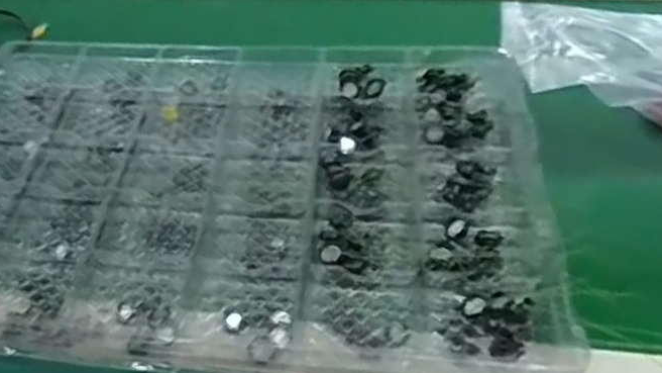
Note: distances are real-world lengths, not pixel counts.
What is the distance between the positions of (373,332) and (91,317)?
175mm

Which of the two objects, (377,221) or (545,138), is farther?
(545,138)

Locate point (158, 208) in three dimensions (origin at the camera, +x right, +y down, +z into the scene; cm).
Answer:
(-12.6, 1.6, 48.2)

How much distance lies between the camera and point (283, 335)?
1.325 feet

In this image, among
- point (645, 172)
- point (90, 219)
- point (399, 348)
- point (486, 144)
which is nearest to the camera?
point (399, 348)

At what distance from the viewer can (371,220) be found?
1.535 feet

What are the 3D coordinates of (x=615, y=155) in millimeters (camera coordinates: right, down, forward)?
(232, -25, 604)

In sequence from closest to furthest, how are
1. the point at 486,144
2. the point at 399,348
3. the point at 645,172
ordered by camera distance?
the point at 399,348 < the point at 486,144 < the point at 645,172

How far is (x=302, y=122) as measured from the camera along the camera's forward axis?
549 millimetres

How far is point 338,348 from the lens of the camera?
40.1 cm

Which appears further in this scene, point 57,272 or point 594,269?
point 594,269

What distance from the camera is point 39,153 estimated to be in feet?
1.675

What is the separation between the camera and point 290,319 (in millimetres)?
409

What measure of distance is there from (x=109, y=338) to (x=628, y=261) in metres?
0.441

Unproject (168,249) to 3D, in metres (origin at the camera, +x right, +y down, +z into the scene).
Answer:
(-0.111, 0.042, 0.445)

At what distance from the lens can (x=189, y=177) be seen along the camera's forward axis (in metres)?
0.505

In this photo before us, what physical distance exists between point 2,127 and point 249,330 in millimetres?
304

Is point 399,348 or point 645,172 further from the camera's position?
point 645,172

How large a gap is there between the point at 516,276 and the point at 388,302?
0.257 feet

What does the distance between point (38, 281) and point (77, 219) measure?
5.8 centimetres

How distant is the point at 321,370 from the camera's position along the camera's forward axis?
0.395 meters

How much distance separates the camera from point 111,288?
1.380 ft

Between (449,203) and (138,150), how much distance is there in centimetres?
23.9
